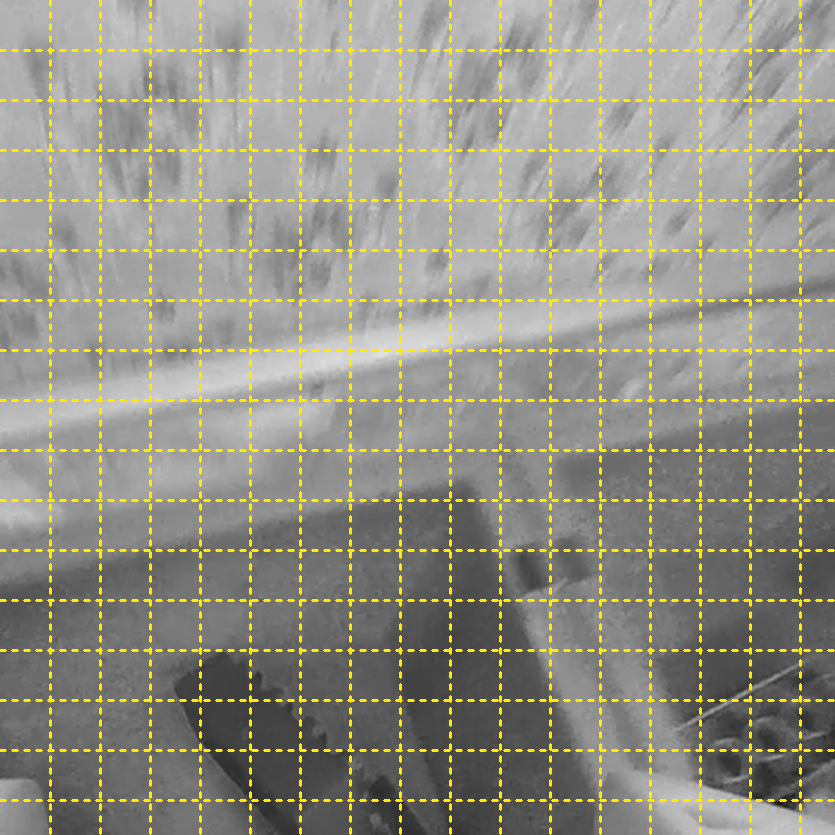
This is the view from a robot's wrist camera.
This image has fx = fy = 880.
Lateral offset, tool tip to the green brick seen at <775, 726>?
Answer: Just about 0.146 m to the right.
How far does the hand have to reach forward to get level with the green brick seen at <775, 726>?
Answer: Around 0.150 m to go.
